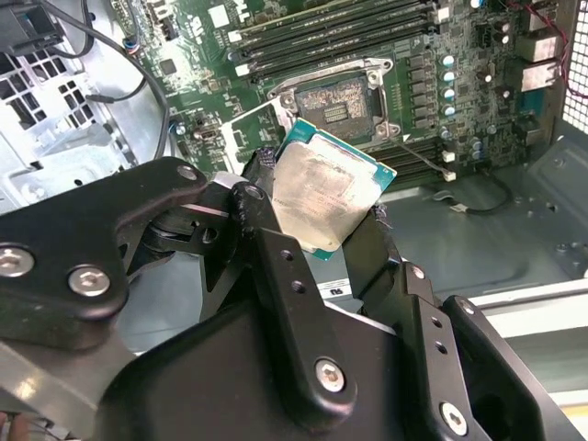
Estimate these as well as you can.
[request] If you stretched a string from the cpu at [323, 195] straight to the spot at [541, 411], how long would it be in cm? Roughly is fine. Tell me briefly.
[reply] Roughly 9 centimeters.
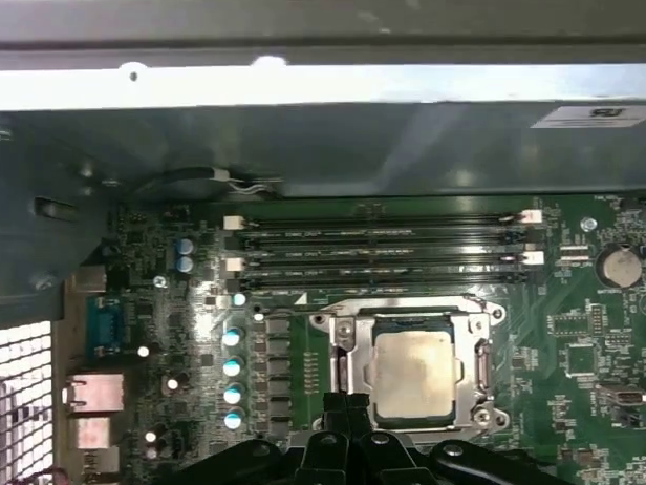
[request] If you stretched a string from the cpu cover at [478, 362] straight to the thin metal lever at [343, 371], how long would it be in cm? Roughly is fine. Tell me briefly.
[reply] Roughly 7 centimeters.
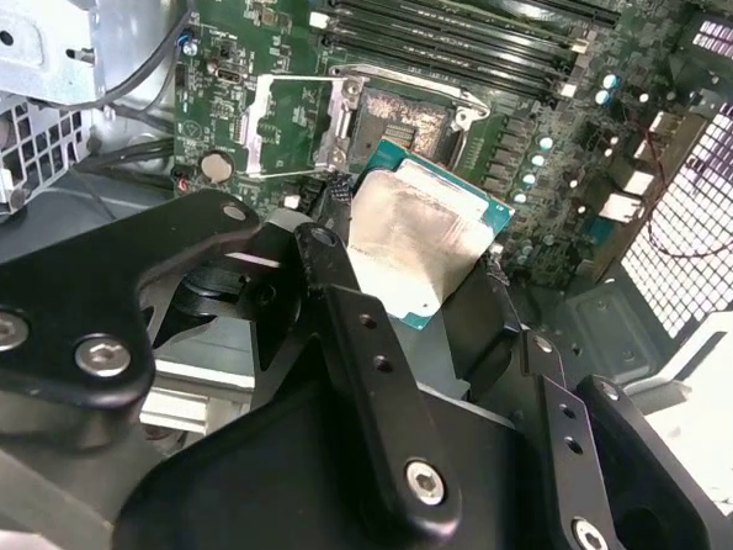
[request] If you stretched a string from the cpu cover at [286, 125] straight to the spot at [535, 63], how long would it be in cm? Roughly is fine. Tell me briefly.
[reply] Roughly 16 centimeters.
